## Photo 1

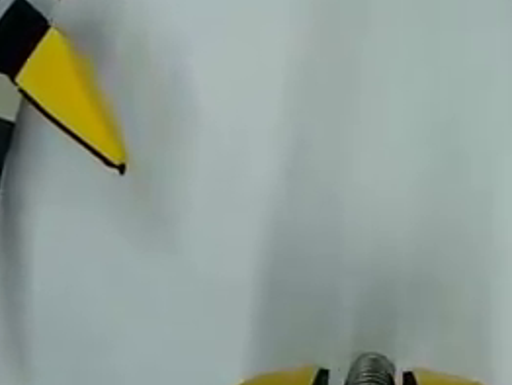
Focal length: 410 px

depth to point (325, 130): 16.4 cm
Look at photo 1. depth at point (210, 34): 19.3 cm
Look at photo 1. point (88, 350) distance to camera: 17.3 cm
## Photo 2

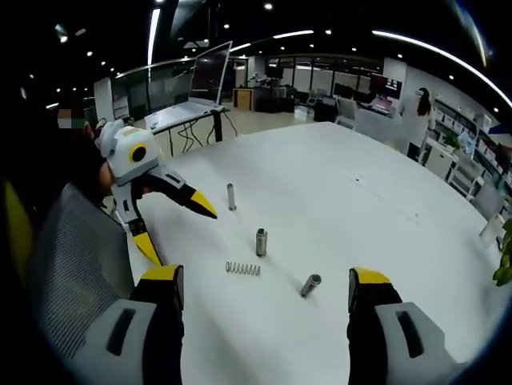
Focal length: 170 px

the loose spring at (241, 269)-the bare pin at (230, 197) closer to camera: the loose spring
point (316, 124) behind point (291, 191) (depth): 53.4 cm
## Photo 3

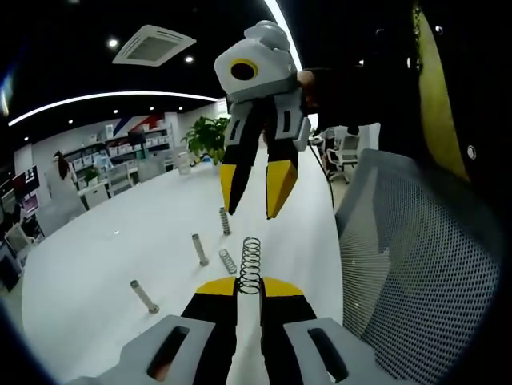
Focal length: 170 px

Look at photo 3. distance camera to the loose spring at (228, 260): 26.4 cm
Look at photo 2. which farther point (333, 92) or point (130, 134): point (333, 92)
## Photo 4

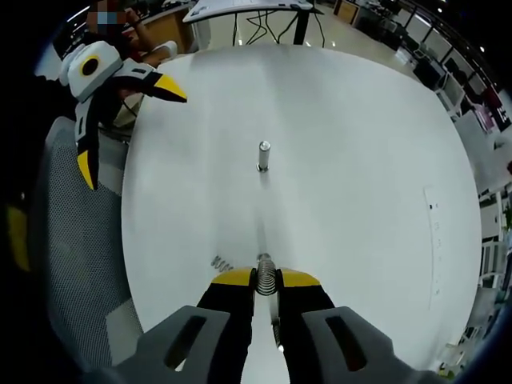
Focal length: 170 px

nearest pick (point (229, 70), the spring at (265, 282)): the spring at (265, 282)
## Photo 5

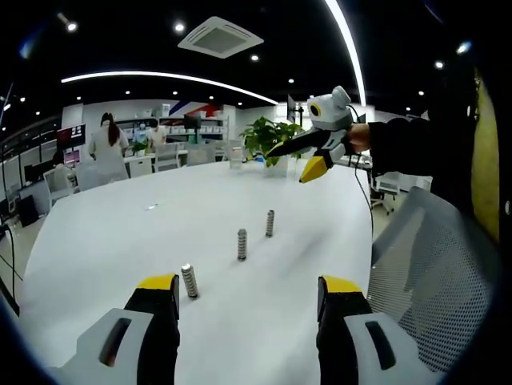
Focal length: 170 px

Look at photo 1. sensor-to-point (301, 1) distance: 18.4 cm
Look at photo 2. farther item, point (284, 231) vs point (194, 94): point (194, 94)
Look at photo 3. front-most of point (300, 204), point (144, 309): point (144, 309)
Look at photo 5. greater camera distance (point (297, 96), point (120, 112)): point (297, 96)
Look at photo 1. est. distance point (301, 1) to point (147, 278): 14.5 cm
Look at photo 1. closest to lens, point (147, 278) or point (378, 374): point (378, 374)
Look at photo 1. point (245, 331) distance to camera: 15.5 cm
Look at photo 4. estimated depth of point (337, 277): 19.7 cm
